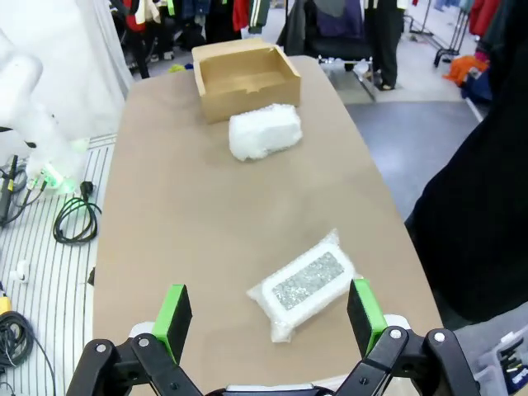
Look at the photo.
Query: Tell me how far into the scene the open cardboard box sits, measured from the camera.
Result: 81.7 centimetres
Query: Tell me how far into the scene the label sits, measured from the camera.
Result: 42.4 centimetres
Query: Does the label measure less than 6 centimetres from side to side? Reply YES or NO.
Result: YES
